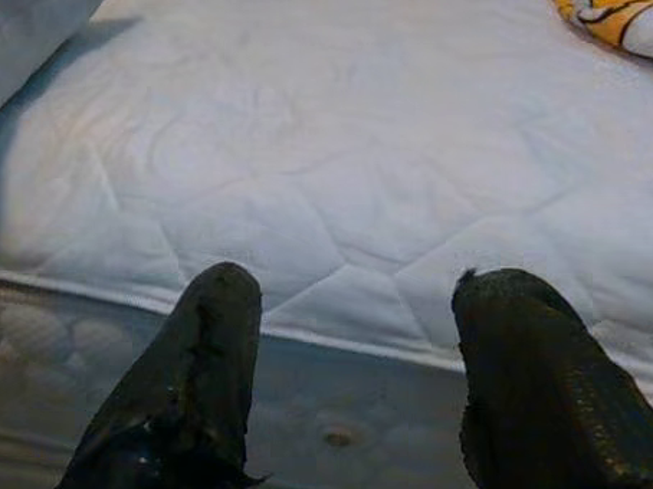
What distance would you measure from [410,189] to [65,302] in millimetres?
304

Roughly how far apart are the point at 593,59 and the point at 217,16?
0.47 m

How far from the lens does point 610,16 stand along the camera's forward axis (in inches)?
25.90

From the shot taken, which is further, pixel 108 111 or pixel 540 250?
pixel 108 111

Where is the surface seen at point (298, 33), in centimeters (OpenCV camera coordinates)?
(-3.6, -26.1, 72.0)

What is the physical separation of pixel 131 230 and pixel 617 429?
448mm

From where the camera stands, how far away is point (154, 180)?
0.49 meters

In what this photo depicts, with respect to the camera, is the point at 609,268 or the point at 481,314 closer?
the point at 481,314

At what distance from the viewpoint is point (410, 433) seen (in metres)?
0.50

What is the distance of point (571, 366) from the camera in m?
0.07

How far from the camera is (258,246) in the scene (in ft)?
1.48

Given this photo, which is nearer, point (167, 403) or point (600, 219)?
point (167, 403)

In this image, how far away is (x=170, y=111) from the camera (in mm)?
563

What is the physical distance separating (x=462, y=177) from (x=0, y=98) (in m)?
0.43

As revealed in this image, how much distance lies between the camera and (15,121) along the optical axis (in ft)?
1.83

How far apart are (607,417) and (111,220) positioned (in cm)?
46.1

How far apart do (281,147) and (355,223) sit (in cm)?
11.3

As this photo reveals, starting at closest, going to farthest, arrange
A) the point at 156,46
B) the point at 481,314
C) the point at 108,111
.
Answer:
the point at 481,314 → the point at 108,111 → the point at 156,46

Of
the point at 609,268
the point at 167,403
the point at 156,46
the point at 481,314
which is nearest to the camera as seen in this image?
the point at 167,403

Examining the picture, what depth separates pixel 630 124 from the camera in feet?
1.76

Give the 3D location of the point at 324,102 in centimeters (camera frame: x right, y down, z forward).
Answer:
(-0.3, -14.0, 57.8)

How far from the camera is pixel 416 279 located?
17.12 inches

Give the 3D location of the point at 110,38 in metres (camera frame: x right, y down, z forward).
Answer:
(-0.270, -0.256, 0.713)
